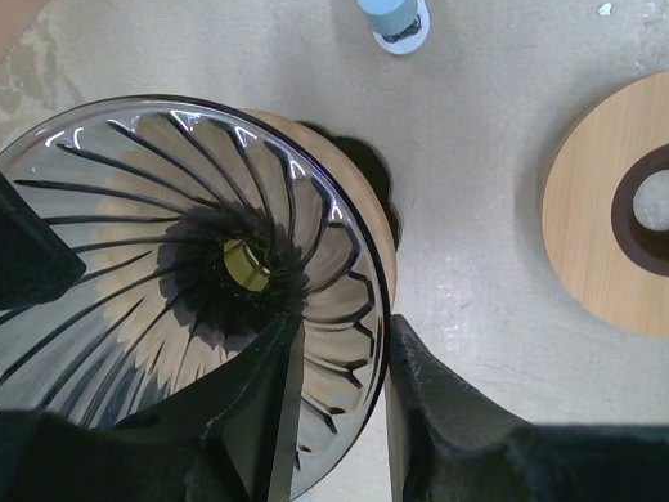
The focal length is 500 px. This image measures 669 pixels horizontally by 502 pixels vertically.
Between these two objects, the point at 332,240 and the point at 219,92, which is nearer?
the point at 332,240

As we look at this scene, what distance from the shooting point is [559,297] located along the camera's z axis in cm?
25.5

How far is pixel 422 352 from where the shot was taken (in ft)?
0.361

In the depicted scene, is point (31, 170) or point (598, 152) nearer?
point (31, 170)

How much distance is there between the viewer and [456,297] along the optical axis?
0.878 ft

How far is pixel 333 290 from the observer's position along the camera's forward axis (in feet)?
0.547

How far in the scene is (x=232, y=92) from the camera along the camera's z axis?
0.266 meters

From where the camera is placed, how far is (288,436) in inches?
4.58

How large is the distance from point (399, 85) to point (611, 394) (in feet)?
0.656

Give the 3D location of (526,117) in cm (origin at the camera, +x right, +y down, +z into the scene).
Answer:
(9.3, -6.4, 23.4)

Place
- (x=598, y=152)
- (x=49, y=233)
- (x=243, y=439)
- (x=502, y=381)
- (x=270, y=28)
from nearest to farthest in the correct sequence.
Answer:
(x=243, y=439)
(x=49, y=233)
(x=598, y=152)
(x=270, y=28)
(x=502, y=381)

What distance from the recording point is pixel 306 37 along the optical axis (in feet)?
0.818

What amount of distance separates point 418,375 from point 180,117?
110mm

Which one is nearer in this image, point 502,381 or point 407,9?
point 407,9

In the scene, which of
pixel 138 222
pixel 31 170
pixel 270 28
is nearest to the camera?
pixel 31 170

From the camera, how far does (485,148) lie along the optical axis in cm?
24.3

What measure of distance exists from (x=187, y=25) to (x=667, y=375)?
312 mm

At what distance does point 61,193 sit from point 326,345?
97 mm

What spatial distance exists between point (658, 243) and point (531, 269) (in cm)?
5.9

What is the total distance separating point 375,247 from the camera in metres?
0.153

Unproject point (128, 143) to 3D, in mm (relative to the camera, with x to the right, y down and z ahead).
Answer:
(-65, -34, 162)

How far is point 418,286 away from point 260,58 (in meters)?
0.145

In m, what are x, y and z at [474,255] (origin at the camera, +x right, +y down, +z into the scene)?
(0.074, 0.002, 0.259)
